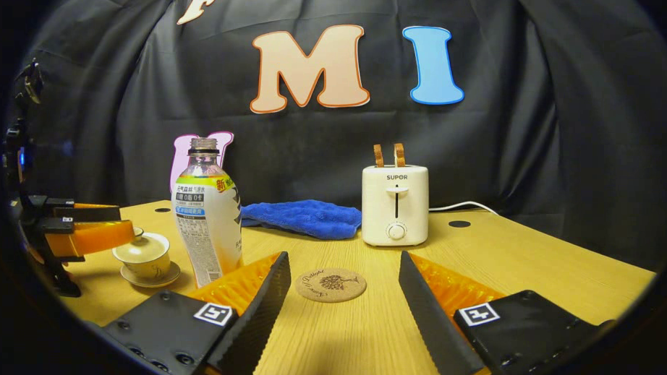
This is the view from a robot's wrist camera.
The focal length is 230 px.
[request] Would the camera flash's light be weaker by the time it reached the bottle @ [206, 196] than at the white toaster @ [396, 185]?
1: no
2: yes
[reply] 1
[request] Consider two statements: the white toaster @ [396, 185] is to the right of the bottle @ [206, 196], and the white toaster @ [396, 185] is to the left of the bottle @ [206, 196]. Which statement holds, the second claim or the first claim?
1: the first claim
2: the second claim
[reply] 1
